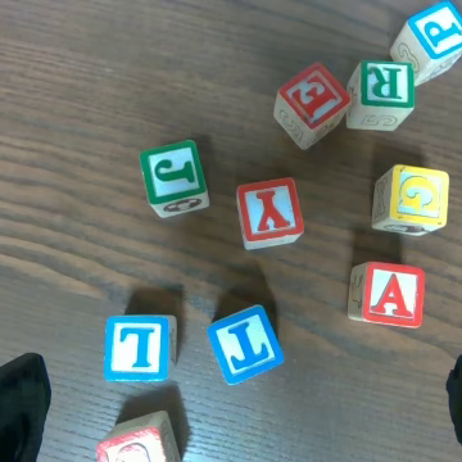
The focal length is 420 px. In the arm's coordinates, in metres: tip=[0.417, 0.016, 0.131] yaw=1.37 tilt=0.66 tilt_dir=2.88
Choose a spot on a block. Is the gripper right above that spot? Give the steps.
Block: at (240, 334)
Where the gripper would land: (232, 346)
Gap right in the picture ≈ 0.004 m
Gap up in the picture ≈ 0.006 m
Picture right, in the arm's axes = (cos(yaw), sin(yaw)) = (cos(1.37), sin(1.37)) = (0.199, 0.980)
Picture up, in the arm's axes = (-sin(yaw), cos(yaw)) = (-0.980, 0.199)
Move = gap right × picture right + gap up × picture up = 0.004 × (0.199, 0.980) + 0.006 × (-0.980, 0.199) = (-0.005, 0.005) m
Target = tip + move = (0.417, 0.016) + (-0.005, 0.005) = (0.412, 0.021) m
Length of the move = √((-0.005)² + 0.005²) = 0.007 m
Lined up (within 0.02 m)? 0.007 < 0.02, so yes
